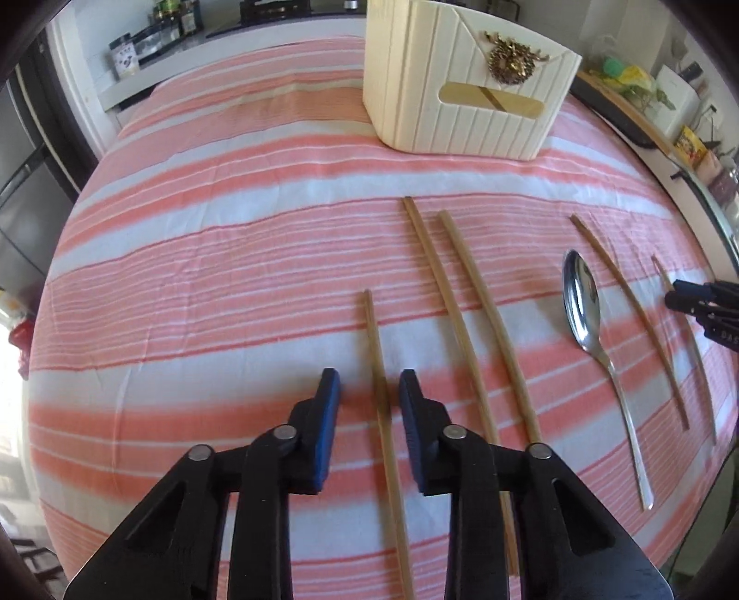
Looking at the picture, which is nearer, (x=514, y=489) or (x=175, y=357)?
(x=514, y=489)

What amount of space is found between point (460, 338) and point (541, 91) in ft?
0.66

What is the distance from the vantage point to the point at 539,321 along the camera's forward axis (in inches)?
5.61

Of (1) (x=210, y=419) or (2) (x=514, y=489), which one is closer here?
(2) (x=514, y=489)

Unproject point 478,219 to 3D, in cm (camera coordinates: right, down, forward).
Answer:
(7.2, -5.6, 17.1)

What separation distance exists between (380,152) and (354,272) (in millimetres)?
111

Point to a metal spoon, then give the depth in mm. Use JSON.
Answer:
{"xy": [583, 300], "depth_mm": 131}

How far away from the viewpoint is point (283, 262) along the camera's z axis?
14.9cm

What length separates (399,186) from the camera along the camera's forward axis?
179 millimetres

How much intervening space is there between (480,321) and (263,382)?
0.11m

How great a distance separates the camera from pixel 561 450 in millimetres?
111

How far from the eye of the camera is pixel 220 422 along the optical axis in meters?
0.11

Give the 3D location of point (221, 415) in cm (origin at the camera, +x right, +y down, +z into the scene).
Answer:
(-6.8, 5.1, 11.4)

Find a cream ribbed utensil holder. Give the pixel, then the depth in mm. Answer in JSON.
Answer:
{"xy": [462, 79], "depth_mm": 139}

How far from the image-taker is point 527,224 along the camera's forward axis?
0.569 ft

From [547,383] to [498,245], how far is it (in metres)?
0.09

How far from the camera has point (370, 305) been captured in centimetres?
14.1

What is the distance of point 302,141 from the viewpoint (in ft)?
0.64

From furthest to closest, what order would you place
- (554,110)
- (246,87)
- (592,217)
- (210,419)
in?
(246,87), (592,217), (554,110), (210,419)
